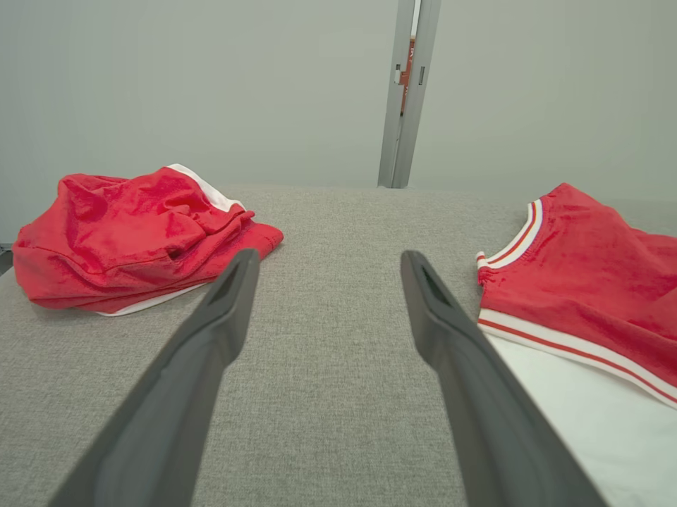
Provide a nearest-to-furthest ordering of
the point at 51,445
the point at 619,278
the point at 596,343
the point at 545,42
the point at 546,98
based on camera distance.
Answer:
1. the point at 51,445
2. the point at 596,343
3. the point at 619,278
4. the point at 545,42
5. the point at 546,98

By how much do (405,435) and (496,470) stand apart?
15.5 cm

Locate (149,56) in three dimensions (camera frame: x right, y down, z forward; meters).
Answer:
(-0.365, -0.381, 0.620)

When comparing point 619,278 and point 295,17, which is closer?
point 619,278

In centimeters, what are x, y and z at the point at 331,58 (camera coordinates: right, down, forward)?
(-1.5, -38.3, 65.5)

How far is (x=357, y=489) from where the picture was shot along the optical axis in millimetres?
175

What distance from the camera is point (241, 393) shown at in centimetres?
20.8

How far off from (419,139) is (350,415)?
0.678 meters

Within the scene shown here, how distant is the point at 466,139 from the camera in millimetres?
765

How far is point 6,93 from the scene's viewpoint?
61.8 centimetres

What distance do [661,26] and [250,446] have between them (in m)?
1.008

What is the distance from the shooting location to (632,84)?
0.725 metres

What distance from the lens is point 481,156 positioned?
78.9cm

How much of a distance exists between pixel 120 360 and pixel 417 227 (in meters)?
0.294

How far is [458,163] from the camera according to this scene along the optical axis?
793 millimetres

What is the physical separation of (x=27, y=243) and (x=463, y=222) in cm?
40.6

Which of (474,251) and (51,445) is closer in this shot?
(51,445)

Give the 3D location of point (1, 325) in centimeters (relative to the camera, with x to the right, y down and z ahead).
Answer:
(-25.8, 5.6, 24.1)

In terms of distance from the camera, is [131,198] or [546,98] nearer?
[131,198]

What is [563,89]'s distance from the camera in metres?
0.720

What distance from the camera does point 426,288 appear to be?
0.091 m

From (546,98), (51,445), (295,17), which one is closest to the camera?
(51,445)

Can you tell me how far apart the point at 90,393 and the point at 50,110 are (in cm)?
73.6
